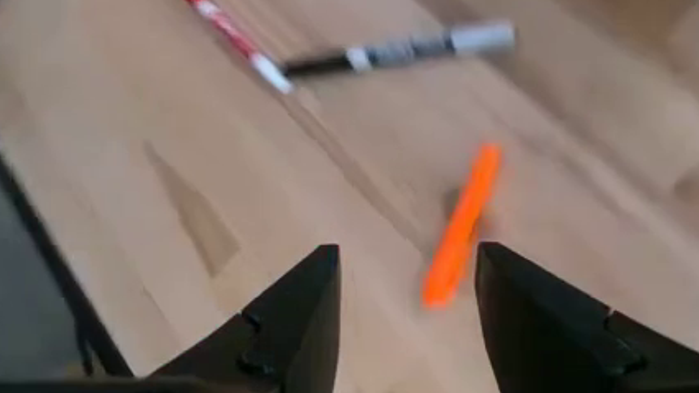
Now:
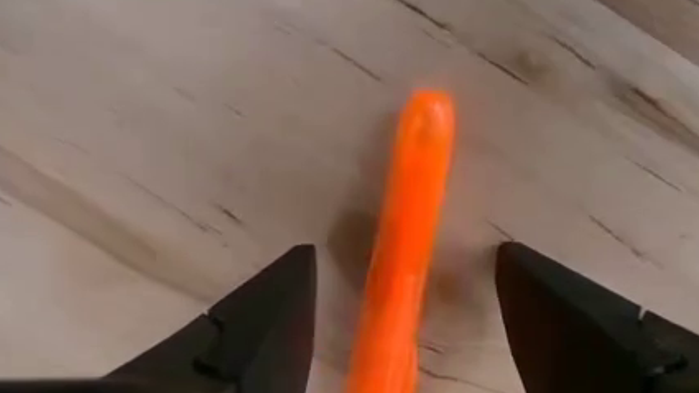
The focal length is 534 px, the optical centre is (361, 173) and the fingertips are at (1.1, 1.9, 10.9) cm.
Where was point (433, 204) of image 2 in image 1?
[485, 187]
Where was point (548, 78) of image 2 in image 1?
[540, 151]
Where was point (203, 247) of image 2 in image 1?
[397, 197]
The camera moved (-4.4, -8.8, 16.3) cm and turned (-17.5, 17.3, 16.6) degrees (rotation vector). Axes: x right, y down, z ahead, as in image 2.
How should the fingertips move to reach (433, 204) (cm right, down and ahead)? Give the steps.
Same point in image 1: (485, 187)
Lens distortion: small
Without the rotation = (485, 187) rotated by (17.5, -17.3, -16.6) degrees = (299, 9)
Parallax in y = 9 - 204 = -195 px
Pixels from centre = 9 - 173 = -164 px
Depth = (focal length * move down - pixels from centre * move ahead) / parallax = (534 * (-8.8) - (-164) * 16.3) / (-195) = (-4699.2 - (-2673.2)) / (-195) = -2026 / (-195) = 10.4 cm
Right of the camera = (x - centre x) * depth / focal length = (433 - 361) * 10.4 / 534 = 1.4 cm
Down from the camera = (y - centre y) * depth / focal length = (204 - 173) * 10.4 / 534 = 0.6 cm
From the fingertips = (right, down, depth) - fingertips = (1.4, 0.6, 10.4) - (1.1, 1.9, 10.9) = (0.3, -1.3, -0.5) cm
Between the fingers? maybe
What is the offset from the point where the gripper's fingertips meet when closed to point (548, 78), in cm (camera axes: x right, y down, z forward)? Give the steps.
Same point in image 1: (540, 151)
Lens distortion: small
Without the rotation = (540, 151) rotated by (17.5, -17.3, -16.6) degrees = (342, -42)
Parallax in x = 342 - 548 = -206 px
Pixels from centre = 342 - 361 = -19 px
Depth = (focal length * move right - pixels from centre * move ahead) / parallax = (534 * (-4.4) - (-19) * 16.3) / (-206) = (-2349.6 - (-309.7)) / (-206) = -2039.9 / (-206) = 9.9 cm
Right of the camera = (x - centre x) * depth / focal length = (548 - 361) * 9.9 / 534 = 3.5 cm
Down from the camera = (y - centre y) * depth / focal length = (78 - 173) * 9.9 / 534 = -1.8 cm
From the fingertips = (right, down, depth) - fingertips = (3.5, -1.8, 9.9) - (1.1, 1.9, 10.9) = (2.4, -3.7, -1.0) cm
Between the fingers? no
